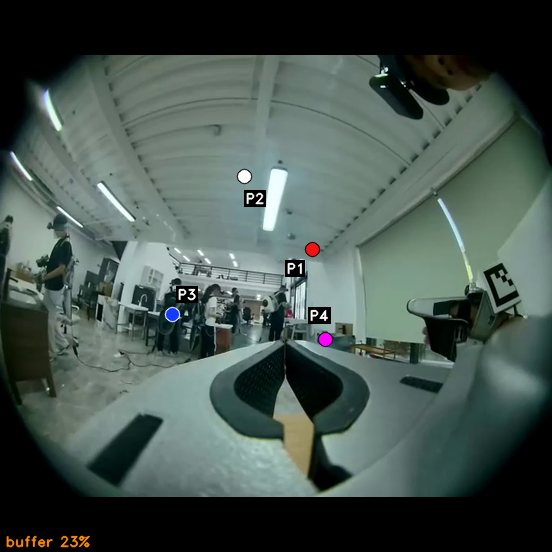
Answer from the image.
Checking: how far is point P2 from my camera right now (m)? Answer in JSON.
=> {"result_m": 1.55}
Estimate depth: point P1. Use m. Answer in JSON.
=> {"result_m": 3.51}
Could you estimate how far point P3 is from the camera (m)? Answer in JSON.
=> {"result_m": 2.02}
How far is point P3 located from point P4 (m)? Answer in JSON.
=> {"result_m": 2.82}
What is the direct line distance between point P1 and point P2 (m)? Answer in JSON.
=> {"result_m": 2.49}
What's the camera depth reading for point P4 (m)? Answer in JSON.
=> {"result_m": 2.03}
